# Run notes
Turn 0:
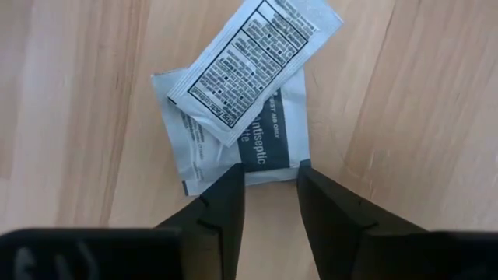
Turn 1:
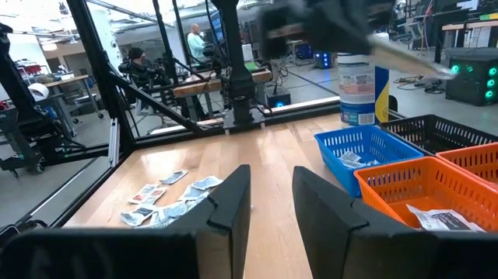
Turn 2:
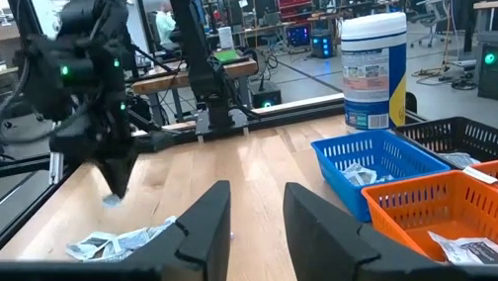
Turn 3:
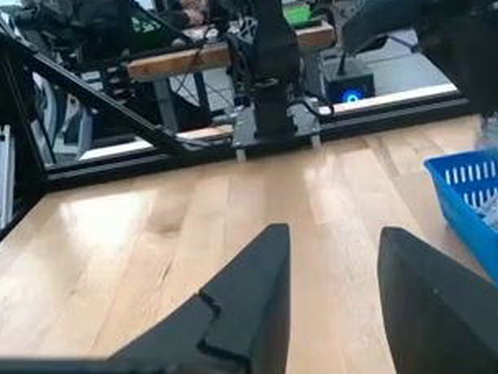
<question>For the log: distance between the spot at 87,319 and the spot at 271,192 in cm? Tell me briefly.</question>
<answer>roughly 26.4 centimetres</answer>
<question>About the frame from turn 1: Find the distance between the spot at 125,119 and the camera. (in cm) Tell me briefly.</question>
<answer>Maybe 67.8 centimetres.</answer>
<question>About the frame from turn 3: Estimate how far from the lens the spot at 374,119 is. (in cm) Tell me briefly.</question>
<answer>75.1 centimetres.</answer>
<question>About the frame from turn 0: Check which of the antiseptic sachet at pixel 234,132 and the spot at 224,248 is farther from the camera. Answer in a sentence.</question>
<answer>The more distant is the antiseptic sachet at pixel 234,132.</answer>
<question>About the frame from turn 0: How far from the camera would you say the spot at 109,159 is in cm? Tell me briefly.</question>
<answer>Somewhere near 10.3 centimetres.</answer>
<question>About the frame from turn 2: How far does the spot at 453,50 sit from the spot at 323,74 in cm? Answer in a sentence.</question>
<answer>The distance is about 155.0 centimetres.</answer>
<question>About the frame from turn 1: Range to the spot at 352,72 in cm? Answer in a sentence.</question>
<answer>The depth is 54.5 centimetres.</answer>
